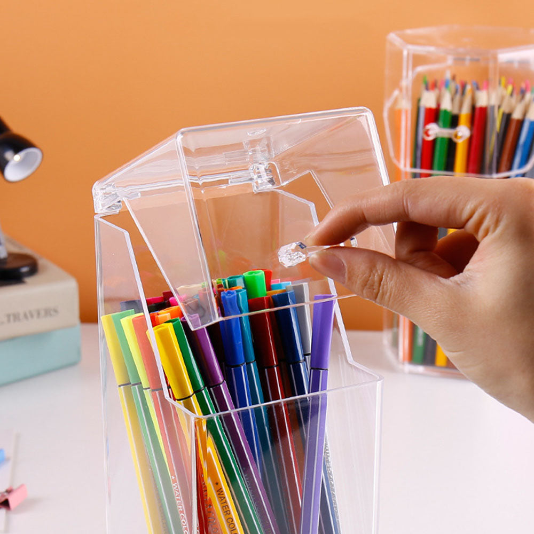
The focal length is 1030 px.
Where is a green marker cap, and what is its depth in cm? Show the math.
Location: (187, 355)
Edge pixels: (174, 319), (199, 390)
Size in pixels = √((199 - 174)² + (390 - 319)²) = 75 px
Physical size ≈ 3.4 cm
Distance = focal length · physical size / size in pixels = 1030 · 3.4 / 75 = 46.7 cm
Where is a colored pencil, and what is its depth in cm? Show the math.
Location: (478, 132)
Edge pixels: (473, 173), (485, 81)
Size in pixels = √((485 - 473)² + (173 - 81)²) = 93 px
Physical size ≈ 6.6 cm
Distance = focal length · physical size / size in pixels = 1030 · 6.6 / 93 = 73.1 cm
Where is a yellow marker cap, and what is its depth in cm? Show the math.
Location: (173, 361)
Edge pixels: (161, 324), (184, 398)
Size in pixels = √((184 - 161)² + (398 - 324)²) = 77 px
Physical size ≈ 3.4 cm
Distance = focal length · physical size / size in pixels = 1030 · 3.4 / 77 = 45.5 cm
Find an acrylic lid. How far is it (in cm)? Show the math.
Location: (242, 199)
Edge pixels: (101, 248), (381, 156)
Size in pixels = √((381 - 101)² + (248 - 156)²) = 295 px
Physical size ≈ 14.2 cm
Distance = focal length · physical size / size in pixels = 1030 · 14.2 / 295 = 49.6 cm
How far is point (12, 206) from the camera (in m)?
0.91
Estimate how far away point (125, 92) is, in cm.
87.4
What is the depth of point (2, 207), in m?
0.90
